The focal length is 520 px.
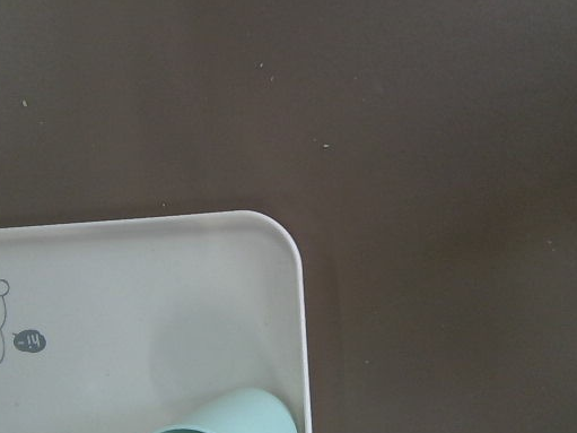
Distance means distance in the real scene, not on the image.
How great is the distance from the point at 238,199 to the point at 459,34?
14.8cm

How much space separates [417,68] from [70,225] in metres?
0.233

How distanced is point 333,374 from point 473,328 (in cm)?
8.0

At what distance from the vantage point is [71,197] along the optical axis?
1.131ft

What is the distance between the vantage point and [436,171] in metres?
0.277

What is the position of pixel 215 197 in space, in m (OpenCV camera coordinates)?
(-0.044, -0.012, 0.315)

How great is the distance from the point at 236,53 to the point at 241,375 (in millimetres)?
191

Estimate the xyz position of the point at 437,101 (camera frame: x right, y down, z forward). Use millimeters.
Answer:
(78, -60, 277)

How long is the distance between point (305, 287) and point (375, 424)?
8.5 centimetres

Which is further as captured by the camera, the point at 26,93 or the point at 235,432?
the point at 26,93

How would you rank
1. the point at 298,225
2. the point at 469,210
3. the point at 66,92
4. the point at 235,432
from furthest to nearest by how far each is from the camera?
the point at 66,92, the point at 298,225, the point at 469,210, the point at 235,432

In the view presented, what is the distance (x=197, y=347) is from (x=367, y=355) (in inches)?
4.10

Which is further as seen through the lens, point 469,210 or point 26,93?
point 26,93

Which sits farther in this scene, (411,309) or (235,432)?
(411,309)

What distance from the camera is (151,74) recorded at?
0.326 m

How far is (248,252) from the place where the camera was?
1.004 ft

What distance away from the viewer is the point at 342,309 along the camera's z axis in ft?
0.960

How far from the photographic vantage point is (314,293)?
297 mm

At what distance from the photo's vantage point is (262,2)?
0.304 metres

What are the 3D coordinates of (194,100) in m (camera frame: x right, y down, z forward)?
(-0.057, -0.071, 0.317)

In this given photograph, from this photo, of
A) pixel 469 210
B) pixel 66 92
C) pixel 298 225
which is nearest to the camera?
pixel 469 210

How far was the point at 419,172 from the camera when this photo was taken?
280 millimetres

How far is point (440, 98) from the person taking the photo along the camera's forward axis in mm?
277
